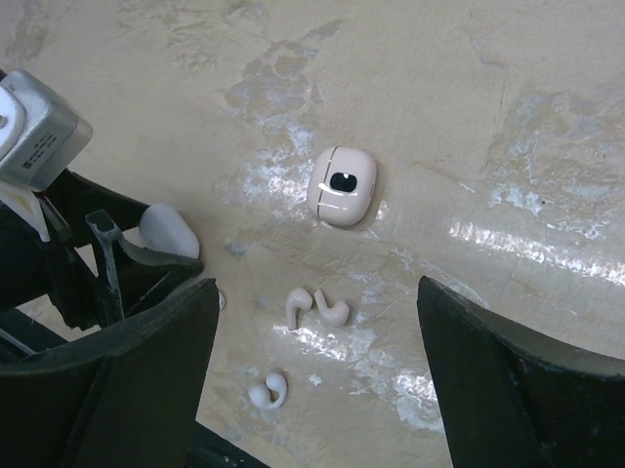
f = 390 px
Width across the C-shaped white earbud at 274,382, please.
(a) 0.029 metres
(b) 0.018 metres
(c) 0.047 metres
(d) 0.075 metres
b
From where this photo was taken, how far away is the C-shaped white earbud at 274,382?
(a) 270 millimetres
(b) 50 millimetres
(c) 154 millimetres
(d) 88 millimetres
a
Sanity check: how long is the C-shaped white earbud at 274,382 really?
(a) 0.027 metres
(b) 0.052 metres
a
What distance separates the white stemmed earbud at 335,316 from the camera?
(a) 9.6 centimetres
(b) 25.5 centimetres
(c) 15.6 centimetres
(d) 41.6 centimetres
b
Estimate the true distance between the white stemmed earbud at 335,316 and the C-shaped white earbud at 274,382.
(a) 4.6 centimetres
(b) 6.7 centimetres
b
